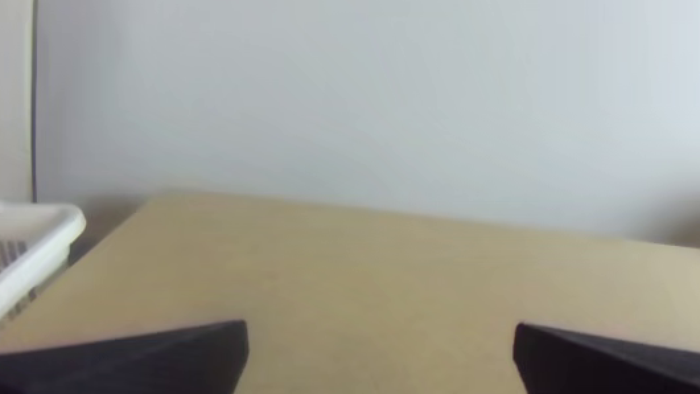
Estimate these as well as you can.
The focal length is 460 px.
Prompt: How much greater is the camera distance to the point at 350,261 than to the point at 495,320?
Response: approximately 8.2 cm

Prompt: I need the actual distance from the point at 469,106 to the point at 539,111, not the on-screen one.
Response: approximately 11.0 cm

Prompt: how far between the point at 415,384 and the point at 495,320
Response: approximately 11.3 cm

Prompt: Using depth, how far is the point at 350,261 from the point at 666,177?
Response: approximately 59.7 cm

